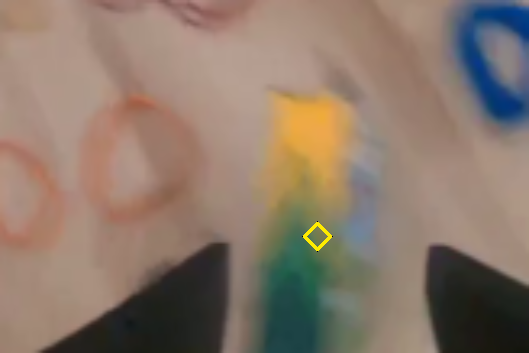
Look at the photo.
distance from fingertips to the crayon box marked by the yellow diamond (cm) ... 5.0
